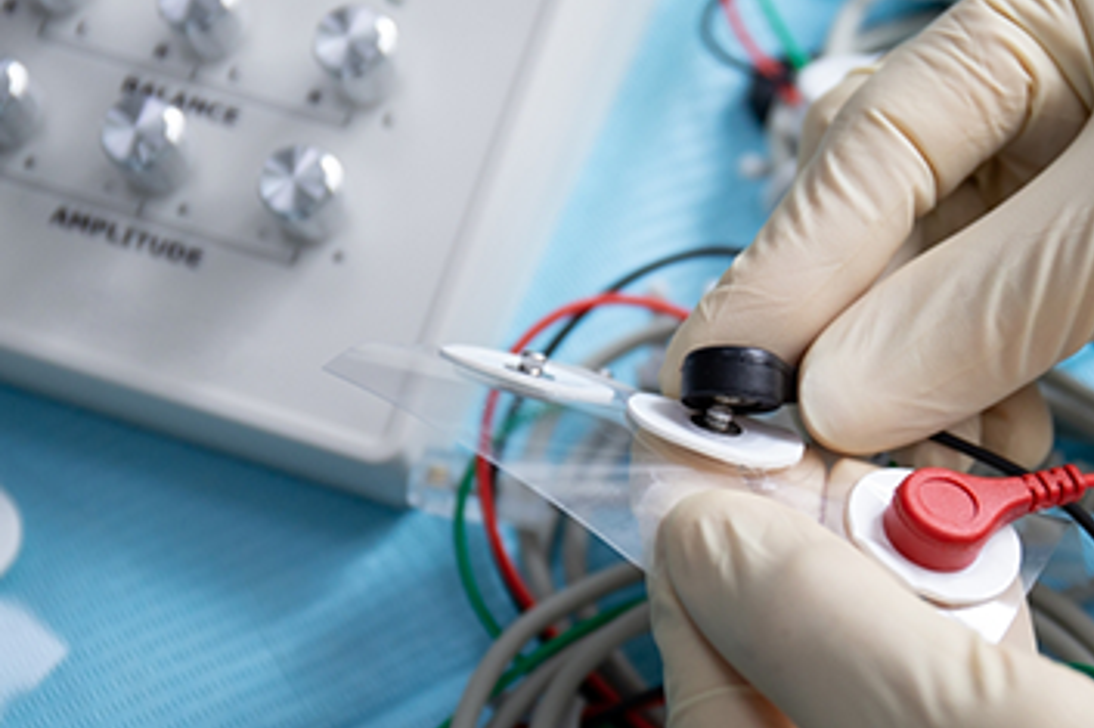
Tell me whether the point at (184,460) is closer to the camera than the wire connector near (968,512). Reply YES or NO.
NO

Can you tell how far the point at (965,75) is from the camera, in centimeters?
30.4 cm

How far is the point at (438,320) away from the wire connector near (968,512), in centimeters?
14.6 cm

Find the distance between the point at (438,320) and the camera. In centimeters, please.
32.9 cm

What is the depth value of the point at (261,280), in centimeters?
33.3 cm

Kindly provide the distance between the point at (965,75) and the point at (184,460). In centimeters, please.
22.6 cm

